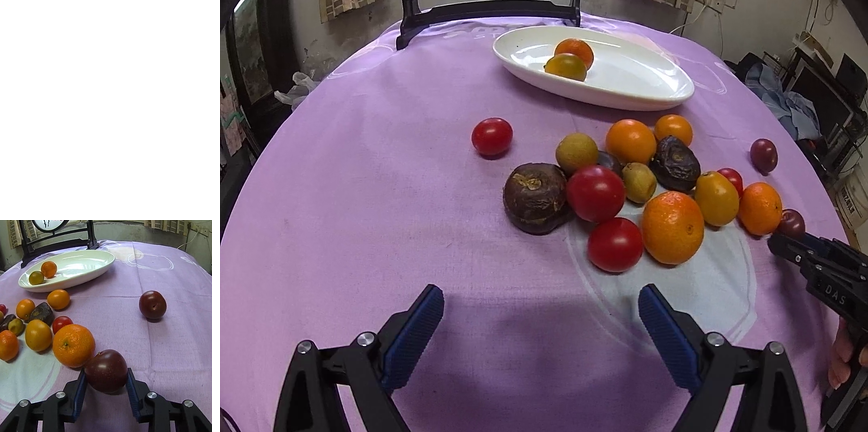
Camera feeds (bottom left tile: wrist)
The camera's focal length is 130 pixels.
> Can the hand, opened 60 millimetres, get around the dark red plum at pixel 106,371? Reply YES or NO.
YES.
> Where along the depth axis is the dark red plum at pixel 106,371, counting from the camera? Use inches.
3.8 inches.
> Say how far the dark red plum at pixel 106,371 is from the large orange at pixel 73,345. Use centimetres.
3.9 centimetres.
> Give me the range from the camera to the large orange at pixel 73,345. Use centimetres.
11.3 centimetres.
